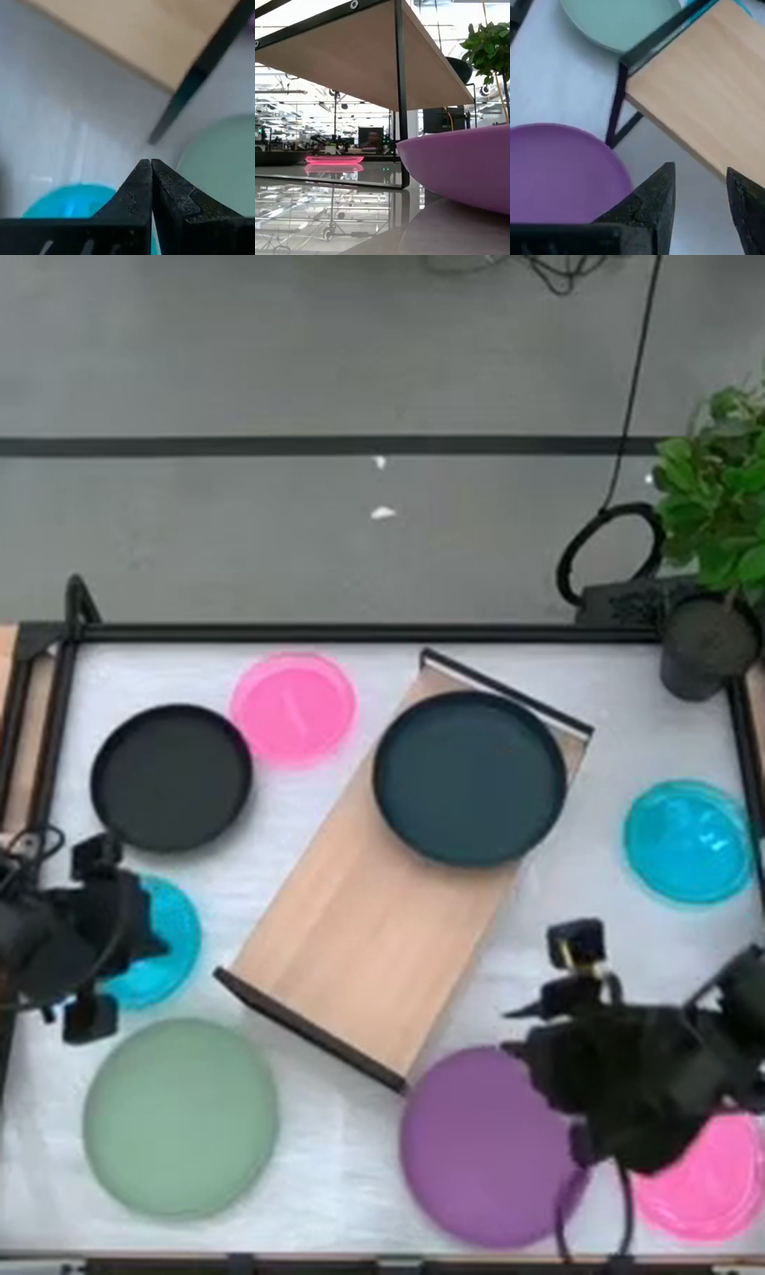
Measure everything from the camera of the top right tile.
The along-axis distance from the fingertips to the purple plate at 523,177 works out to 14.6 centimeters.
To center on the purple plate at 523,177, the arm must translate left.
